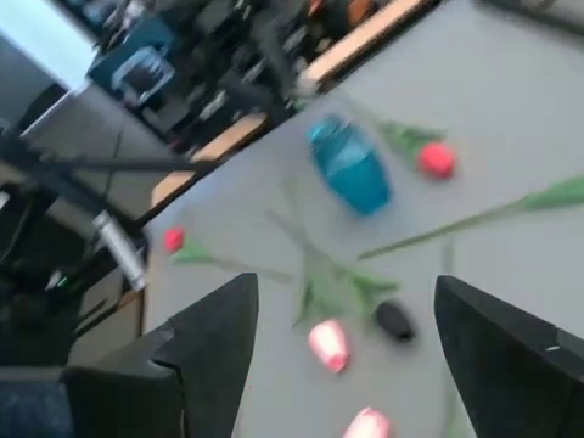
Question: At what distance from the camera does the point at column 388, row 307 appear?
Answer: 372 mm

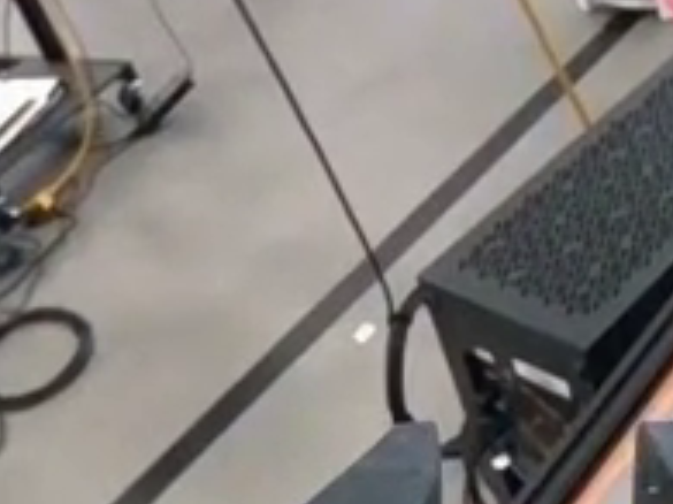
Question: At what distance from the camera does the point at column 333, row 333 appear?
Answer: 2144 mm

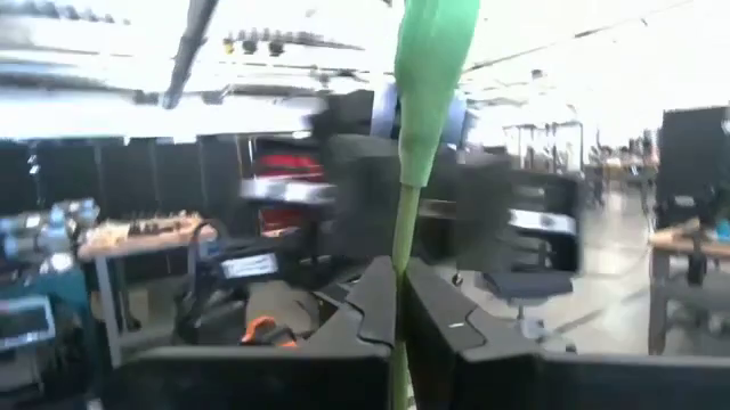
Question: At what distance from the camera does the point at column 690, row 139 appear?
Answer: 2535 mm

